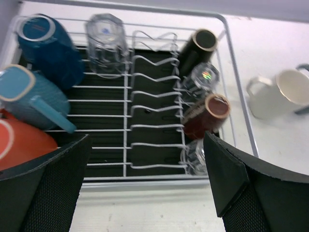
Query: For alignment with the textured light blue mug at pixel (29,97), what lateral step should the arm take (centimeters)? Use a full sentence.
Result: The lateral offset of the textured light blue mug at pixel (29,97) from the gripper fingertips is 16 centimeters to the left.
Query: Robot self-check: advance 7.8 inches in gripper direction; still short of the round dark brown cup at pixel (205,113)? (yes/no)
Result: no
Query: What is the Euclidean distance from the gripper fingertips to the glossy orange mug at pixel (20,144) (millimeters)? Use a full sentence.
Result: Measured at the fingertips, my distance to the glossy orange mug at pixel (20,144) is 180 millimeters.
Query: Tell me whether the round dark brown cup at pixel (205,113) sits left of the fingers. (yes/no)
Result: no
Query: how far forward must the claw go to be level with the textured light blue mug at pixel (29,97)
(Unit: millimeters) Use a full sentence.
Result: Counting only the direction the gripper points, the textured light blue mug at pixel (29,97) is ahead of the jaw tips by 108 millimeters.
